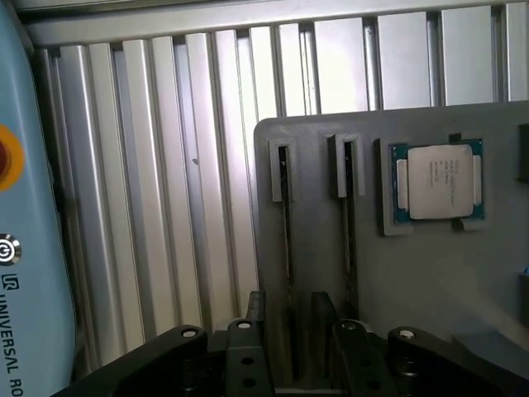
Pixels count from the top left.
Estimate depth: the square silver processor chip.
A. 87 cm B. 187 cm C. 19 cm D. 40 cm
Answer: C. 19 cm
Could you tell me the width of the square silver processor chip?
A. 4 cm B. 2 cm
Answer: A. 4 cm
